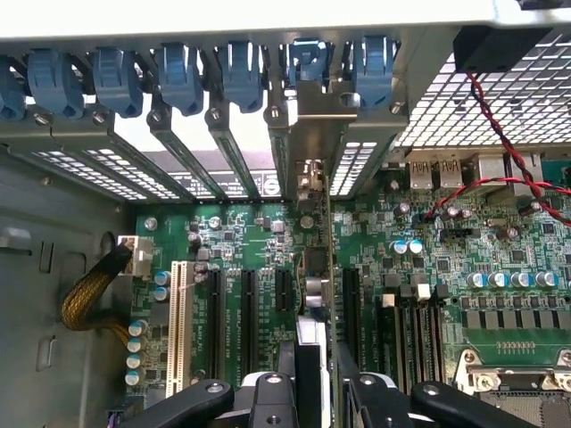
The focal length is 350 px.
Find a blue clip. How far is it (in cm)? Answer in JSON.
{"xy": [54, 84], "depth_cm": 10.8}
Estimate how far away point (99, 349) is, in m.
0.195
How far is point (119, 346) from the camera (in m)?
0.213
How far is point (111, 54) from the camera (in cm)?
10.5
